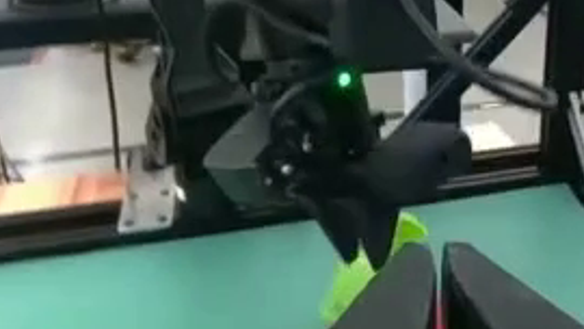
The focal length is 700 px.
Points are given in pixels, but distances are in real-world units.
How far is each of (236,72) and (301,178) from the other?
0.238 metres

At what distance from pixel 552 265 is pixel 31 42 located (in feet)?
2.498

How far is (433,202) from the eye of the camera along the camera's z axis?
69.2 cm

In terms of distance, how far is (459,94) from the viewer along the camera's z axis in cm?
66.2

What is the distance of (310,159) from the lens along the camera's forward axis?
406 millimetres

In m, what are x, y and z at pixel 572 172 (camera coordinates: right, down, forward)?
(0.290, 0.008, 0.695)

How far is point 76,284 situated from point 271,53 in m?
0.319

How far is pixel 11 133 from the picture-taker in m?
3.093

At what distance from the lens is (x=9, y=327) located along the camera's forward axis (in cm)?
58.5

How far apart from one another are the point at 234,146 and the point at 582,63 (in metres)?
0.408

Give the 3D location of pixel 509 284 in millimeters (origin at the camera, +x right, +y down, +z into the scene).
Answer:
(27, 15, 86)

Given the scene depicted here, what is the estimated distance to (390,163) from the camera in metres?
0.391

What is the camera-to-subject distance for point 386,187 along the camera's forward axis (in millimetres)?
387

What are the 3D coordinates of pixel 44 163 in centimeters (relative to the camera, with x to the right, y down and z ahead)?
(-93.2, -0.6, 280.1)

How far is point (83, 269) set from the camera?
2.137ft

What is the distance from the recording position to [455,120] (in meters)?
0.693

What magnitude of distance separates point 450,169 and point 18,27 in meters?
0.781
